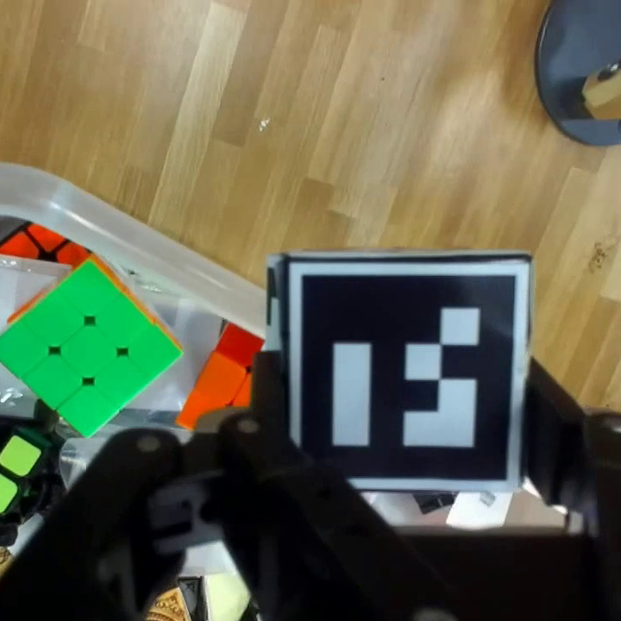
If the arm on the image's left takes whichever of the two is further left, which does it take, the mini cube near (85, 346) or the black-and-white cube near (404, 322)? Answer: the mini cube
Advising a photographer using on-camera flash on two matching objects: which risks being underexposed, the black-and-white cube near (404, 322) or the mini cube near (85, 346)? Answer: the mini cube
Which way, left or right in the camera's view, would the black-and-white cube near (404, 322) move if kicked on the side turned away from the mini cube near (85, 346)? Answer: left
